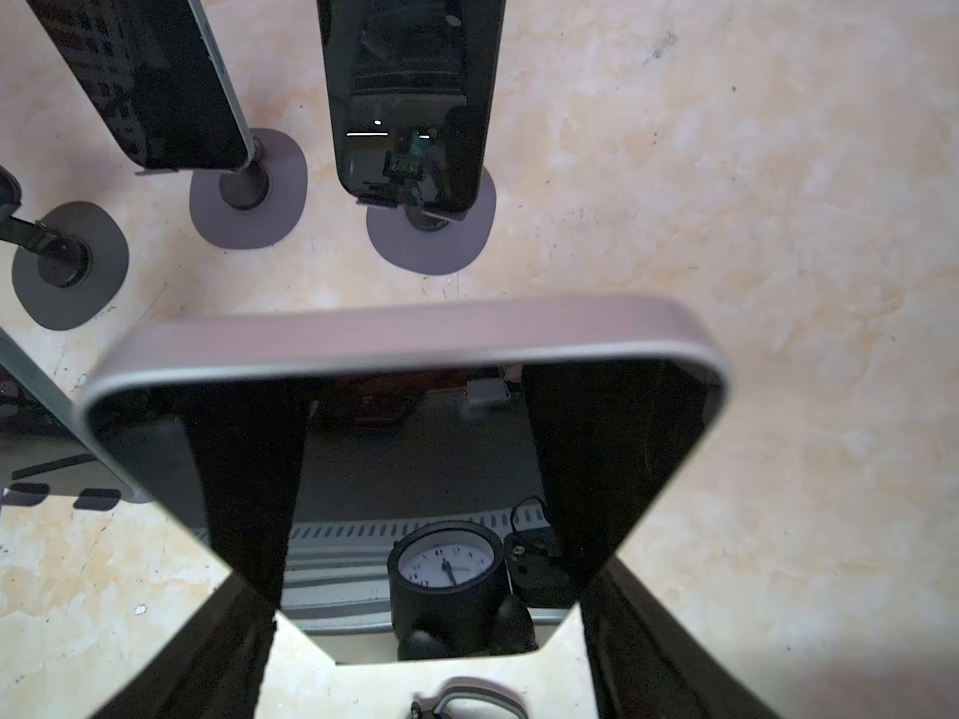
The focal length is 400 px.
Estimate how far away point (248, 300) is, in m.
0.266
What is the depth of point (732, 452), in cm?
23.0
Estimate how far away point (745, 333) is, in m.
0.238
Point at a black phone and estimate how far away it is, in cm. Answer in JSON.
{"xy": [410, 56], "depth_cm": 16.0}
